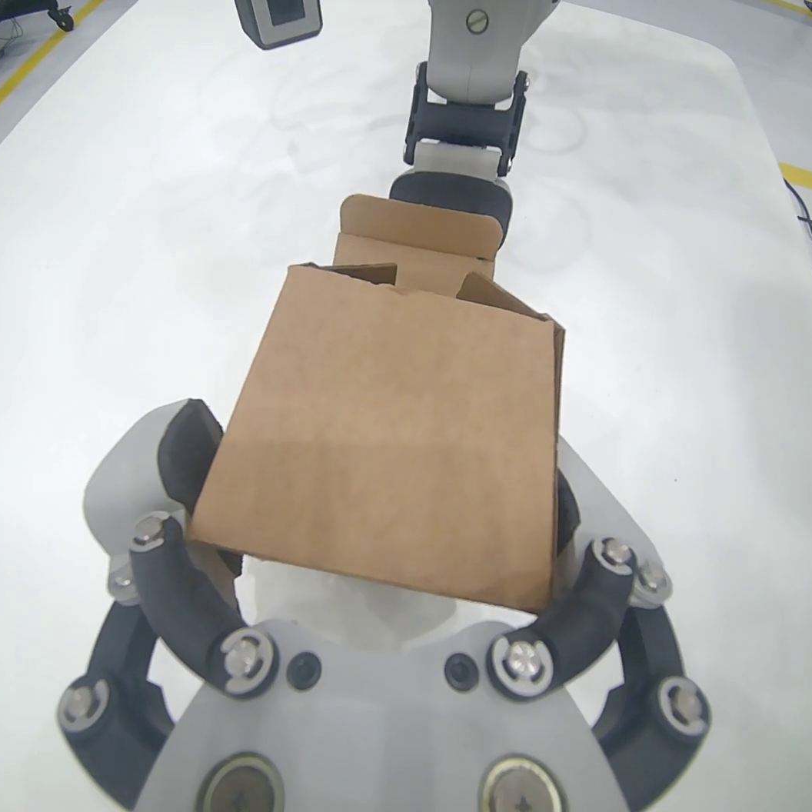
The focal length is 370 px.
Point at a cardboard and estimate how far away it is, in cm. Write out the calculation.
Pixel: (391, 438)
Opposite edges: (253, 364), (556, 424)
Size in pixels = sqrt((556 - 253)^2 + (424 - 364)^2) = 309 px
Real size: about 8.2 cm
Distance from the camera = focal length * real size / size in pixels = 370 * 8.2 / 309 = 9.8 cm
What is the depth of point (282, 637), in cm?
6.1
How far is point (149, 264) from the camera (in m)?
0.208
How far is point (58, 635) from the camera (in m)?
0.142
